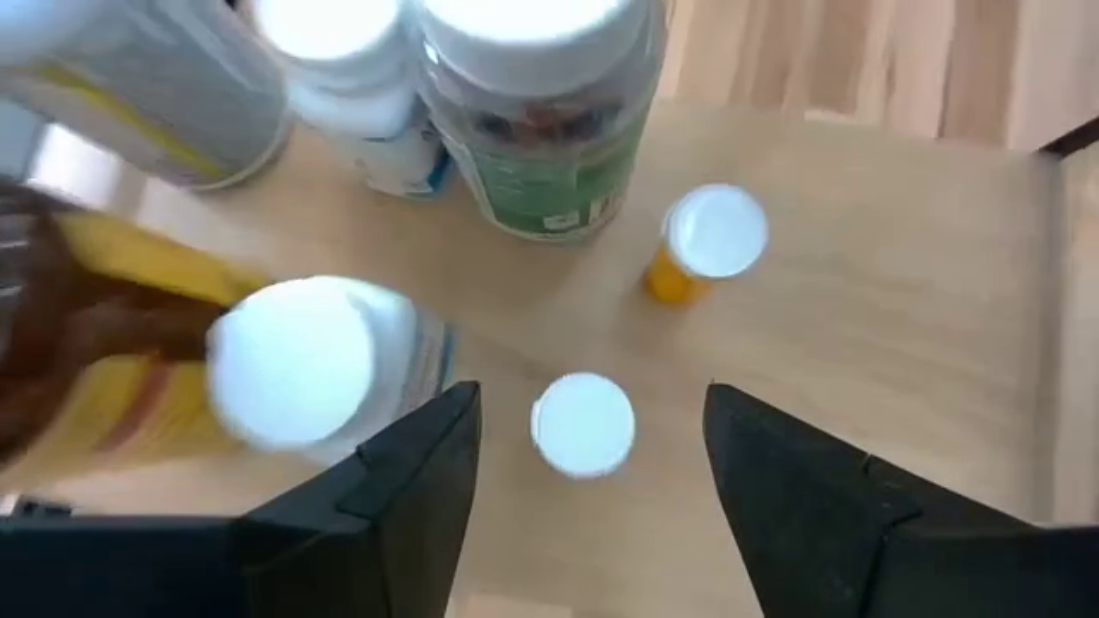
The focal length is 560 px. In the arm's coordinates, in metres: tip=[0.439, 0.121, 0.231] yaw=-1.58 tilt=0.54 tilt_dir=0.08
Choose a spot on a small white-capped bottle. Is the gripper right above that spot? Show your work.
Small white-capped bottle: at (581, 428)
Spot straight below the gripper: (599, 412)
Offset right in the picture ≈ -0.005 m
Offset up in the picture ≈ -0.004 m
Picture right, in the arm's axes = (cos(yaw), sin(yaw)) = (cos(-1.58), sin(-1.58)) = (-0.009, -1.000)
Picture up, in the arm's axes = (-sin(yaw), cos(yaw)) = (1.000, -0.009)
Move = offset right × picture right + offset up × picture up = -0.005 × (-0.009, -1.000) + (-0.004) × (1.000, -0.009) = (-0.004, 0.005) m
Goal = tip + move = (0.439, 0.121) + (-0.004, 0.005) = (0.435, 0.126) m
Length of the move = √((-0.004)² + 0.005²) = 0.006 m
Lined up (within 0.02 m)? 0.006 < 0.02, so yes
